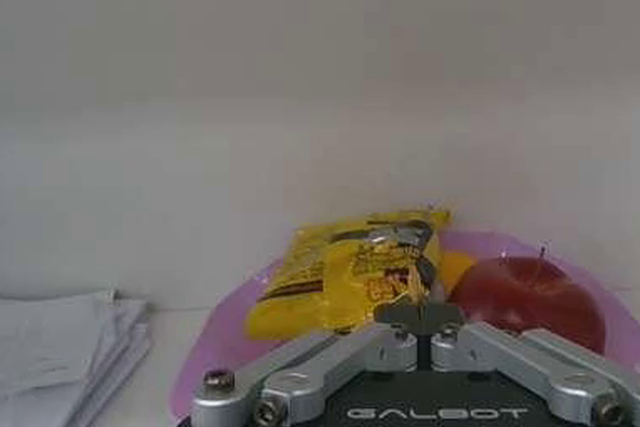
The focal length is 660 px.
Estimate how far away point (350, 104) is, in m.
0.385
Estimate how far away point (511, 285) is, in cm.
30.1
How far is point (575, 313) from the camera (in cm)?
29.5
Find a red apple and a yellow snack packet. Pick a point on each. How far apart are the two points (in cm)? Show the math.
Red apple: at (518, 293), depth ~ 29.8 cm
Yellow snack packet: at (344, 268), depth ~ 32.4 cm
Offset in the image plane ~ 8.1 cm
Depth offset = 32.4 - 29.8 = 2.6 cm
Distance = sqrt(offset in the image plane**2 + depth offset**2) = sqrt(8.1**2 + 2.6**2) = 8.5 cm
